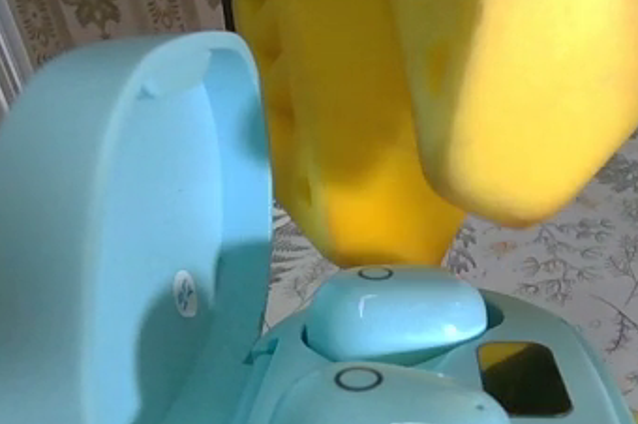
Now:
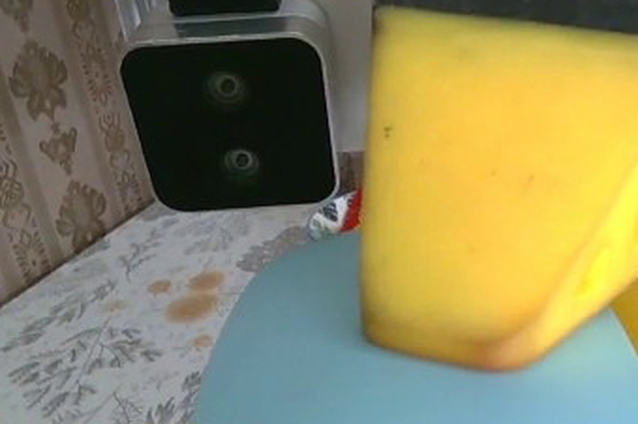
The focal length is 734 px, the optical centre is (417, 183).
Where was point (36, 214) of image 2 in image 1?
out of view
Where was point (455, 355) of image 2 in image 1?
moved
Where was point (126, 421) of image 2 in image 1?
out of view
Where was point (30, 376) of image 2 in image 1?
out of view
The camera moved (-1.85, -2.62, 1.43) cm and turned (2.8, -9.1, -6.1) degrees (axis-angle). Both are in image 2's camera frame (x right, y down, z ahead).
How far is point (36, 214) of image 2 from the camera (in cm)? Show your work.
Match in image 1: out of view, so can't triangulate
Estimated depth ≈ 65.5 cm
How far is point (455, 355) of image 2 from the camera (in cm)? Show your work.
Match in image 1: it moved, so can't triangulate
Estimated depth ≈ 6.8 cm
